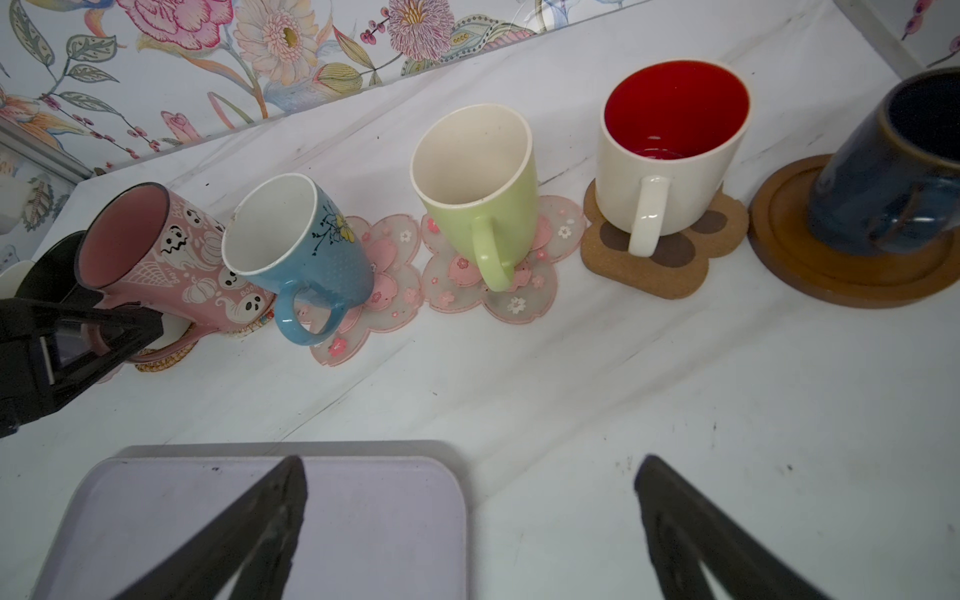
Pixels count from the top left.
gripper has to go right for the brown round disc?
Answer:
Yes
Compute the x-y correction (end-effector frame, no approach) needed to point the gripper at the blue flowered mug. Round it. Answer in a sentence.
Answer:
To line the gripper up with the blue flowered mug, it should move 11 cm left and 1 cm up.
The translucent pink flower-shaped coaster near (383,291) sideways from the fingers: how far? Round it. Answer in a sentence.
Answer:
To line the gripper up with the translucent pink flower-shaped coaster, it needs to move 8 cm left.
Tell me how much farther the gripper must advance to line up with the blue flowered mug. Round it. Answer in a sentence.
Answer:
The approach-axis offset between the TCP and the blue flowered mug is 15 cm.
